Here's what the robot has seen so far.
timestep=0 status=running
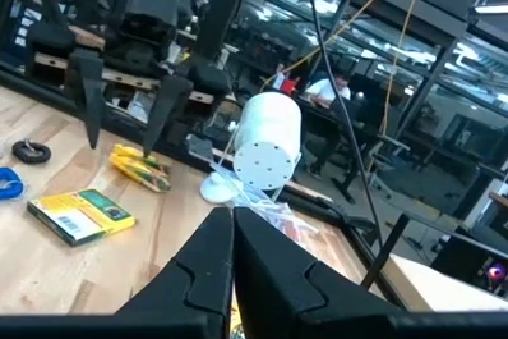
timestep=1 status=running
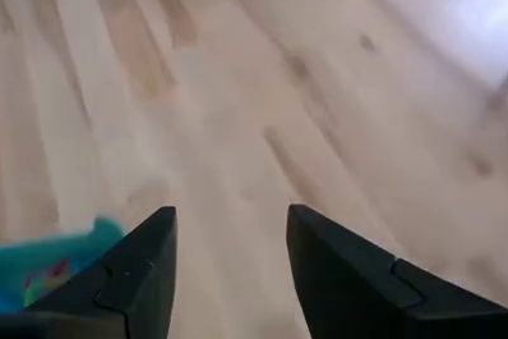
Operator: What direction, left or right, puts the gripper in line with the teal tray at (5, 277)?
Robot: left
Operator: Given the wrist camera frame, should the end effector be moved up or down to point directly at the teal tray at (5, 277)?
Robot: down
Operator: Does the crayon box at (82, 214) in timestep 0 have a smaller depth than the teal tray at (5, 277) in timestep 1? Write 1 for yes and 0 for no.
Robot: 0
